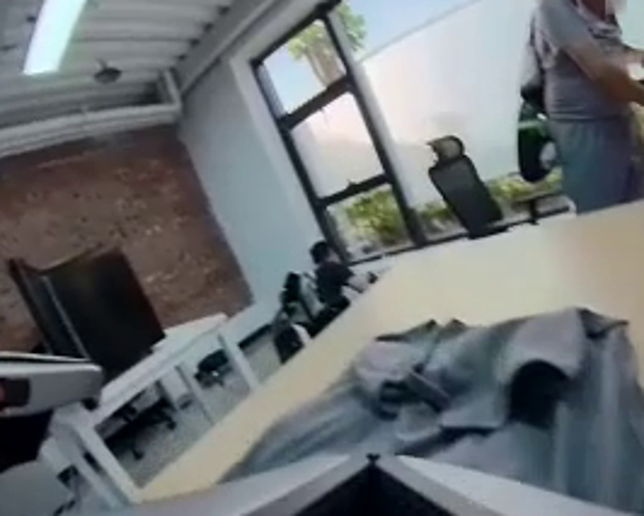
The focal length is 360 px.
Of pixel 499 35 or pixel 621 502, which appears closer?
pixel 621 502

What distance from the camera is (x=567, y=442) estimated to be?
227mm

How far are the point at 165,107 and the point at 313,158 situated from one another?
1491 millimetres

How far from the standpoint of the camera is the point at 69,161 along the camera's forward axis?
115.89 inches

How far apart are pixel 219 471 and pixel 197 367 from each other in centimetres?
290.4

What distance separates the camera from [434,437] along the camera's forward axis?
318 millimetres

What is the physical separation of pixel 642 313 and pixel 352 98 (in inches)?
111.63

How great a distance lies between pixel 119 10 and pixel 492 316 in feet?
9.584

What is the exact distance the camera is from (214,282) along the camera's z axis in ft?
12.318

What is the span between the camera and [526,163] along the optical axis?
1.457 meters

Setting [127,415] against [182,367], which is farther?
[127,415]

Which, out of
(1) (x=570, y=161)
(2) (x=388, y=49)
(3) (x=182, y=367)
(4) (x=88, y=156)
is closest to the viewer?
(1) (x=570, y=161)

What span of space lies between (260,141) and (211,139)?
0.664m

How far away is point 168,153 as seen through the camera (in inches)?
143.85

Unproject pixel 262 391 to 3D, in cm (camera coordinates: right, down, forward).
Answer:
(-11.3, 24.4, 65.1)

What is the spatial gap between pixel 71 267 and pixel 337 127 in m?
2.323

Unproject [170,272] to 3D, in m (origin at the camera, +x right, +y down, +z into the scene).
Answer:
(-1.455, 0.128, 3.447)

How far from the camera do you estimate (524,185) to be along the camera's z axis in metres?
2.293

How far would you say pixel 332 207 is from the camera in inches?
132.28

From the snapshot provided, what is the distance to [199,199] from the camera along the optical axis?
150.41 inches

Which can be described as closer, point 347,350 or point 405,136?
point 347,350

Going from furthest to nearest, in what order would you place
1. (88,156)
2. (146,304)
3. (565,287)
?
(88,156) → (146,304) → (565,287)

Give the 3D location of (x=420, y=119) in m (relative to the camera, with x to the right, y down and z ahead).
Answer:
(0.711, -1.043, 2.582)
